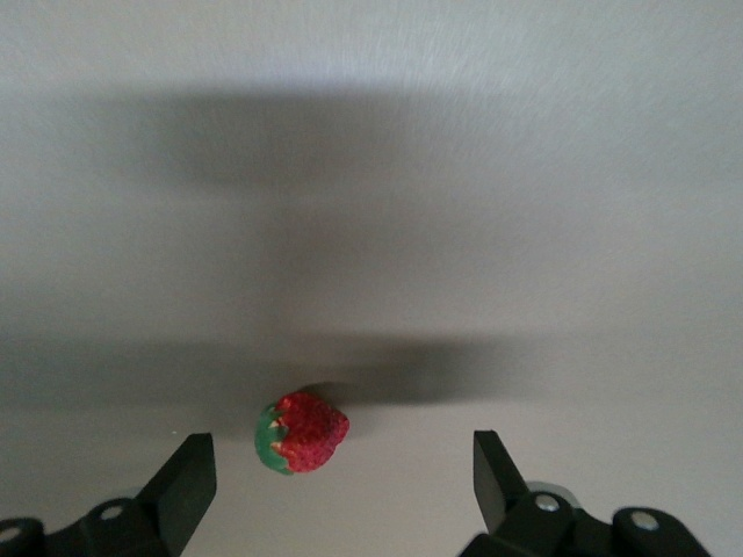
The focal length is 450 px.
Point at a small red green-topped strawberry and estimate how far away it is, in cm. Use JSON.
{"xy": [300, 432], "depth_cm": 17.4}
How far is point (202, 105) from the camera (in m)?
0.156
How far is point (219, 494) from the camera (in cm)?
21.7
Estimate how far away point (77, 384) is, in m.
0.195
